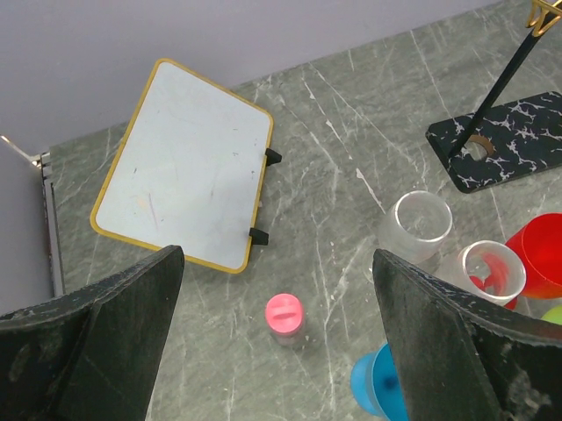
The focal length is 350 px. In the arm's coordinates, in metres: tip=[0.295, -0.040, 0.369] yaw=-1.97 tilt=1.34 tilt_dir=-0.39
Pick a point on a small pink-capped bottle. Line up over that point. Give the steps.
Small pink-capped bottle: at (284, 309)
Spot straight below the gripper: (292, 337)
Error right in the picture ~ -0.008 m
Error up in the picture ~ 0.023 m
Picture right, in the arm's axes = (cos(yaw), sin(yaw)) = (cos(-1.97), sin(-1.97)) = (-0.389, -0.921)
Picture up, in the arm's axes = (-sin(yaw), cos(yaw)) = (0.921, -0.389)
Move = error right * picture right + error up * picture up = -0.008 * (-0.389, -0.921) + 0.023 * (0.921, -0.389) = (0.024, -0.002) m
Goal = tip + move = (0.295, -0.040) + (0.024, -0.002) = (0.319, -0.042) m
Length of the move = sqrt(0.024**2 + (-0.002)**2) = 0.024 m
Lined up before moving (within 0.02 m)? 0.024 >= 0.02, so no
